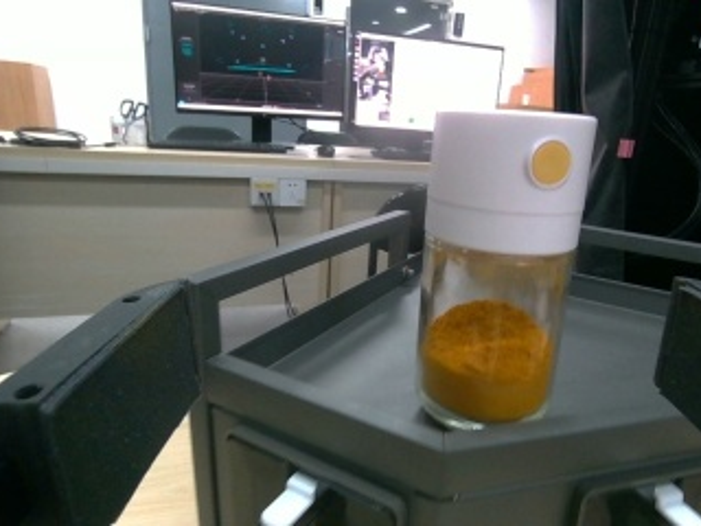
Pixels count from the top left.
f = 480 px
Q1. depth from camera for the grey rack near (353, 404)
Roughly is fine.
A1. 0.2 m

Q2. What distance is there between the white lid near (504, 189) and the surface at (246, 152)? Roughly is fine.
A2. 1.5 m

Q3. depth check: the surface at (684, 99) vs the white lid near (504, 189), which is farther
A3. the surface at (684, 99)

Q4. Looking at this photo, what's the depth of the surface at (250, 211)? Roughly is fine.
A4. 1.6 m

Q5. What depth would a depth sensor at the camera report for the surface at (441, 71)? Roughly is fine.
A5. 1.8 m

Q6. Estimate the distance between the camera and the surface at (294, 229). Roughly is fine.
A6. 1.6 m

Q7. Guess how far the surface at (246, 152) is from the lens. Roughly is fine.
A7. 1.6 m

